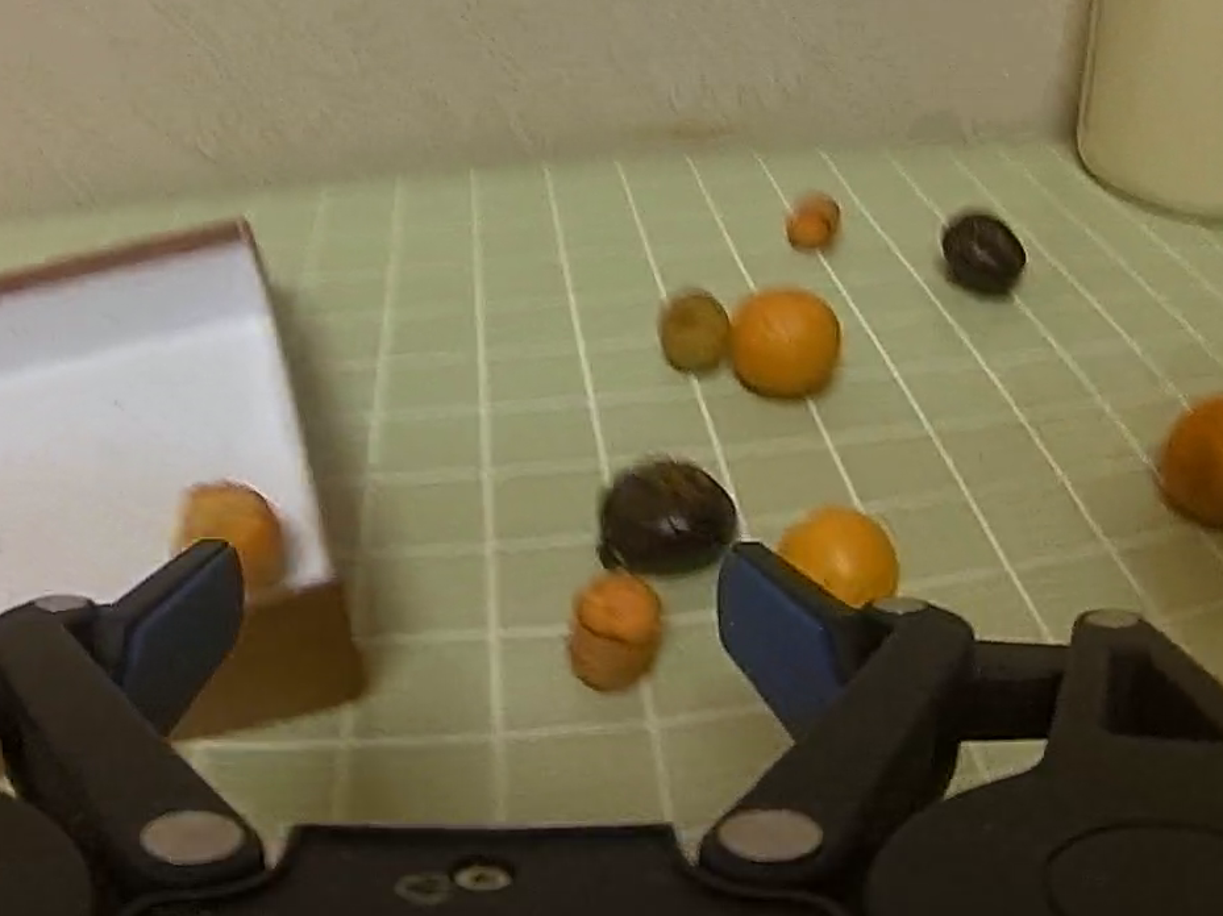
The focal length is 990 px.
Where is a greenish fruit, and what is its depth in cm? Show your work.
Pixel: (694, 330)
Opposite edges: (693, 288), (693, 374)
Size in the image = 374 - 288 = 86 px
Actual size ≈ 3.0 cm
Distance = focal length * actual size / size in the image = 990 * 3.0 / 86 = 34.5 cm
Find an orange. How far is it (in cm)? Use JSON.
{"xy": [839, 554], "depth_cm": 23.2}
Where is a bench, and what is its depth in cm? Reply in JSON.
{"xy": [487, 398], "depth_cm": 35.0}
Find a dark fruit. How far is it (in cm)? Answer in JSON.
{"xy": [668, 519], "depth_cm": 26.1}
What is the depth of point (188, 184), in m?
0.544
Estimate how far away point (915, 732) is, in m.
0.074
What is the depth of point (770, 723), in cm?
22.0
